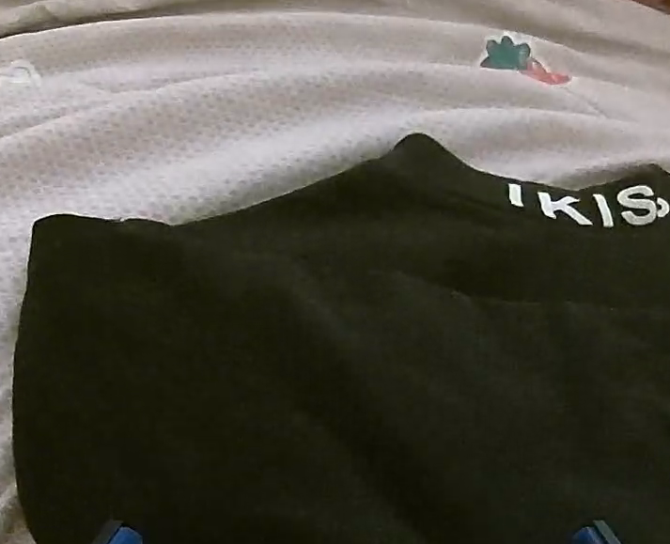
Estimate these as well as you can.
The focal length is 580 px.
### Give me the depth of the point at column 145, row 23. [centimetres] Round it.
About 34 centimetres.

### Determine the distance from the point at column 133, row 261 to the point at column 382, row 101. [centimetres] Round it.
Roughly 16 centimetres in a straight line.

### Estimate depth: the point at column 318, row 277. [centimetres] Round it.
17 centimetres.

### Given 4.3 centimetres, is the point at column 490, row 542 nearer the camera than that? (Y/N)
N.

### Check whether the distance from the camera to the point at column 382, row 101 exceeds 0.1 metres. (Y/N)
Y.

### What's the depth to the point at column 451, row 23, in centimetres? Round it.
It's 37 centimetres away.

